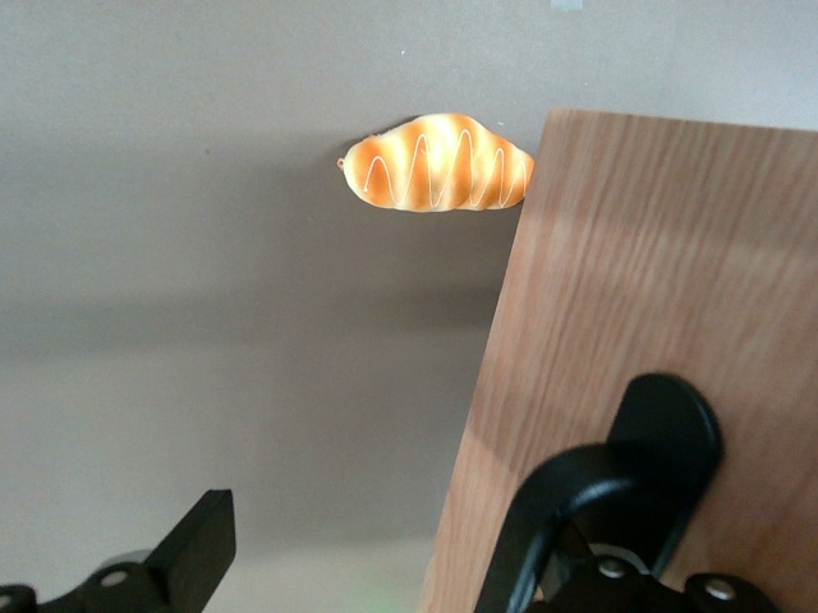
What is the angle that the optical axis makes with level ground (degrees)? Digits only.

62

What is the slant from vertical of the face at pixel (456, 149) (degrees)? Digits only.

74

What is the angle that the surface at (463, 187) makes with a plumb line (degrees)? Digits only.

71

